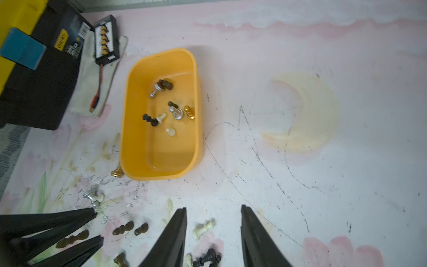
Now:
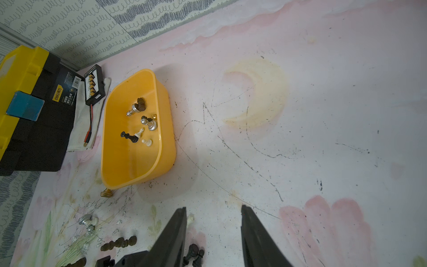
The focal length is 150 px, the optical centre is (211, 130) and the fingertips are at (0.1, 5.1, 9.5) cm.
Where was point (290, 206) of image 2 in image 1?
[315, 238]
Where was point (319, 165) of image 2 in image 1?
[352, 208]
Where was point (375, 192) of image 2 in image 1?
[400, 248]
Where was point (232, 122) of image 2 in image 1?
[270, 138]
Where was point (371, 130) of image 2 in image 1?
[414, 192]
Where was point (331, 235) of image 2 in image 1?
out of view
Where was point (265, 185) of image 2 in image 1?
[294, 212]
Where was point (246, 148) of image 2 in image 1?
[281, 170]
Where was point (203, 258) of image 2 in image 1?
[219, 263]
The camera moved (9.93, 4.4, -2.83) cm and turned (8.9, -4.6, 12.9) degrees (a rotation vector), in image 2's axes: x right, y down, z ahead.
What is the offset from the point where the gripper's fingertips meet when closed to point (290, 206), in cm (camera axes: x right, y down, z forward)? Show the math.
In image 1: (315, 238)
Lens distortion: small
Without the rotation = (315, 238) rotated by (-8.9, 4.6, -12.9) degrees = (379, 253)
Parallax in x = 379 - 290 = 89 px
Pixels from centre = 379 - 211 = 168 px
Depth = (focal length * move right - pixels from centre * move ahead) / parallax = (150 * 9.93 - 168 * (-2.83)) / 89 = (1489.5 - (-475.44)) / 89 = 1964.94 / 89 = 22.1 cm
Right of the camera ≈ 11.8 cm
Down from the camera ≈ 10.5 cm
From the fingertips = (right, down, depth) - fingertips = (11.8, 10.5, 22.1) - (0.1, 5.1, 9.5) = (11.7, 5.4, 12.6) cm
Between the fingers? no
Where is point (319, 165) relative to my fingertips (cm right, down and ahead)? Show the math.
In image 1: (352, 208)
Lens distortion: small
Without the rotation = (352, 208) rotated by (-8.9, 4.6, -12.9) degrees = (411, 207)
Parallax in x = 411 - 319 = 92 px
Pixels from centre = 411 - 211 = 200 px
Depth = (focal length * move right - pixels from centre * move ahead) / parallax = (150 * 9.93 - 200 * (-2.83)) / 92 = (1489.5 - (-566)) / 92 = 2055.5 / 92 = 22.3 cm
Right of the camera ≈ 16.1 cm
Down from the camera ≈ 4.9 cm
From the fingertips = (right, down, depth) - fingertips = (16.1, 4.9, 22.3) - (0.1, 5.1, 9.5) = (16.0, -0.2, 12.8) cm
Between the fingers? no
